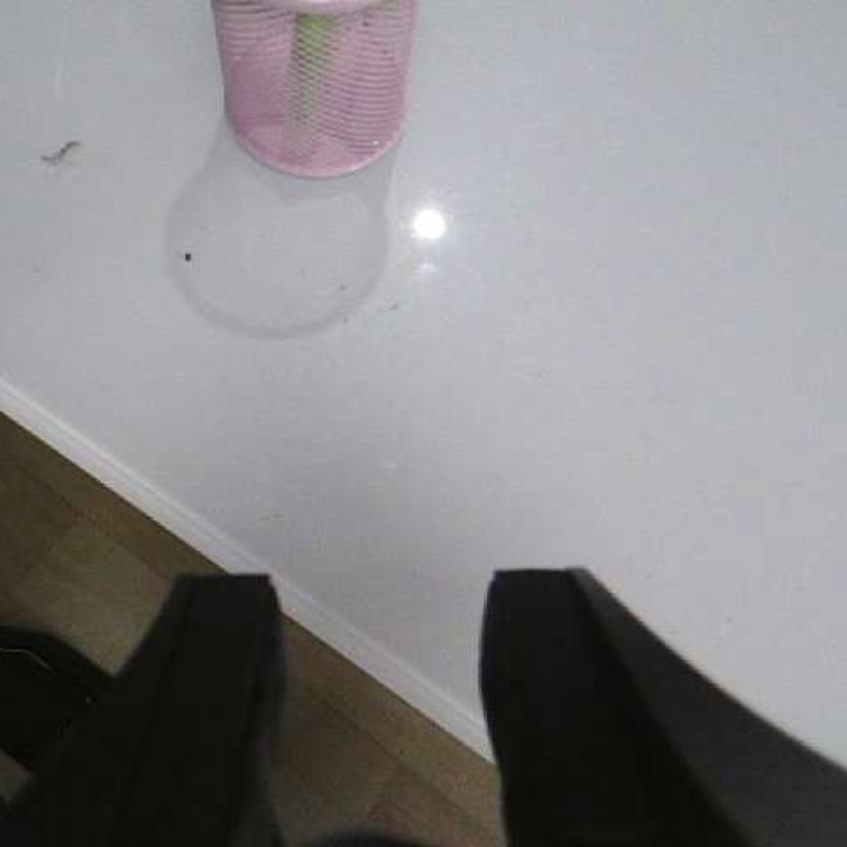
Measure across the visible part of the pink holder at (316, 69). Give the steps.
Actual span ≈ 7.4 cm
Edge pixels: (224, 88), (406, 88)
Span in pixels = 406 − 224 = 182 px
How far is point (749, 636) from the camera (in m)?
0.318
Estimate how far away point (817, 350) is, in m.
0.360
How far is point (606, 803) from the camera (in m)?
0.075
